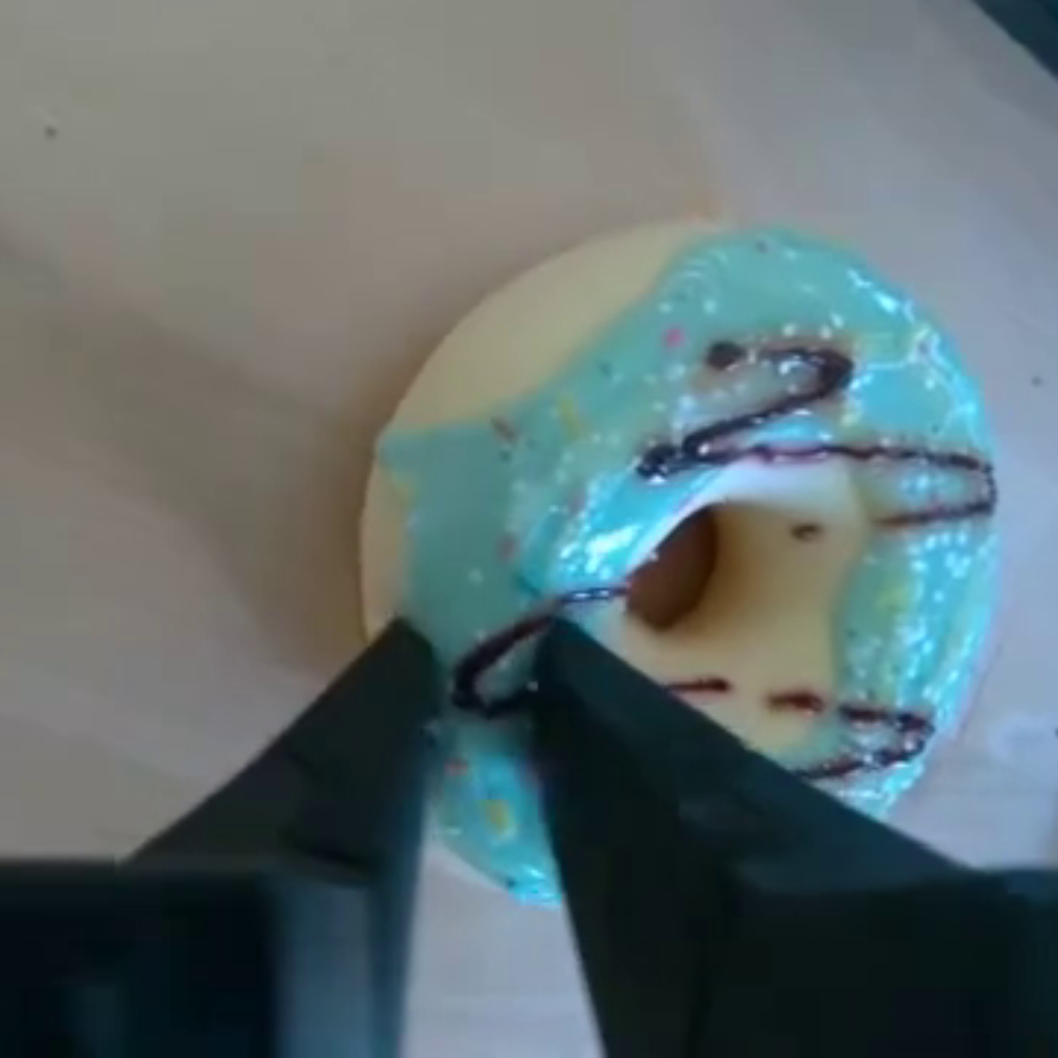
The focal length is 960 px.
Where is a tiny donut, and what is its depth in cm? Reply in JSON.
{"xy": [680, 468], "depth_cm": 9.4}
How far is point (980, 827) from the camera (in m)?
0.15
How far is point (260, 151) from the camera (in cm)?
10.9
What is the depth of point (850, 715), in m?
0.11
